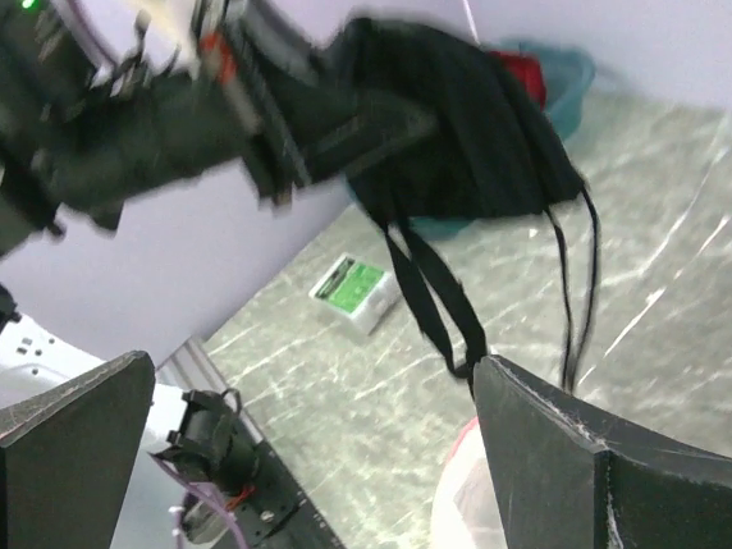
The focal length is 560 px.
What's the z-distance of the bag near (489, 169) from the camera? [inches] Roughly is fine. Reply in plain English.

11 inches, roughly.

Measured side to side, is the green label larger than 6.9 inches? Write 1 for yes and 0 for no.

0

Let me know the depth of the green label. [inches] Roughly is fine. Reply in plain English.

It's roughly 30 inches from the lens.

